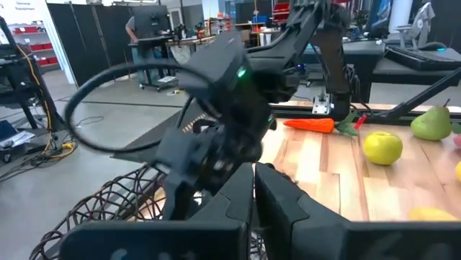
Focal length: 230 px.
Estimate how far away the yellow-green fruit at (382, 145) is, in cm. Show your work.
Physical span ≈ 7.2 cm
Edge pixels: (378, 164), (386, 132)
Span in the image = √((386 - 378)² + (164 - 132)²) = 33 px
Depth = focal length · physical span / span in the image = 230 · 7.2 / 33 = 50.2 cm
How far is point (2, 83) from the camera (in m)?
2.959
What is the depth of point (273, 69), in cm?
31.5
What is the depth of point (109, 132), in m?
3.241
